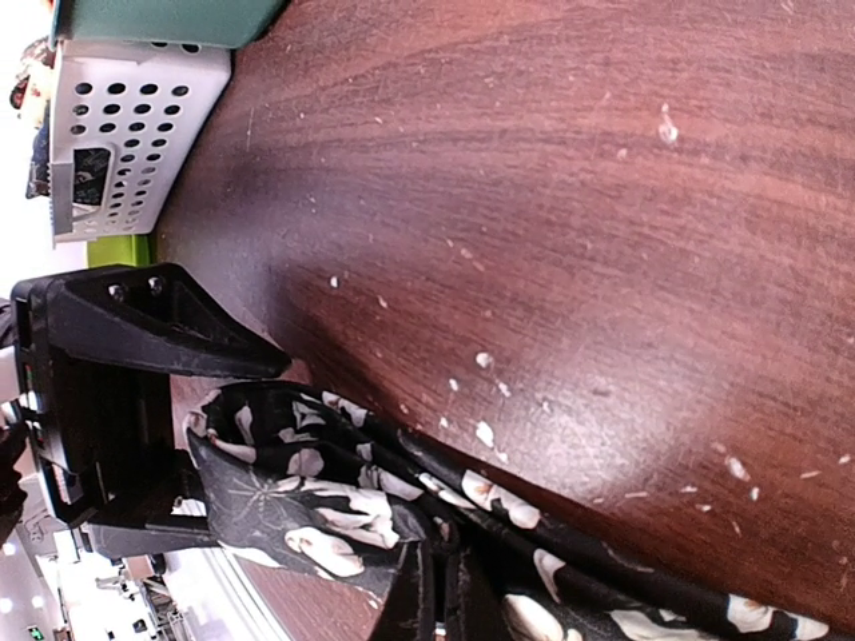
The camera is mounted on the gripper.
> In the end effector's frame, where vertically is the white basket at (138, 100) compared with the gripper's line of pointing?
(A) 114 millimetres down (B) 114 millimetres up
(B)
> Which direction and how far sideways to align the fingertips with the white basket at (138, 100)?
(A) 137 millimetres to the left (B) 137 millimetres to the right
(A)
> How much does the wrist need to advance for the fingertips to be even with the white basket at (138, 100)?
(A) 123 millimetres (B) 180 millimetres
(A)
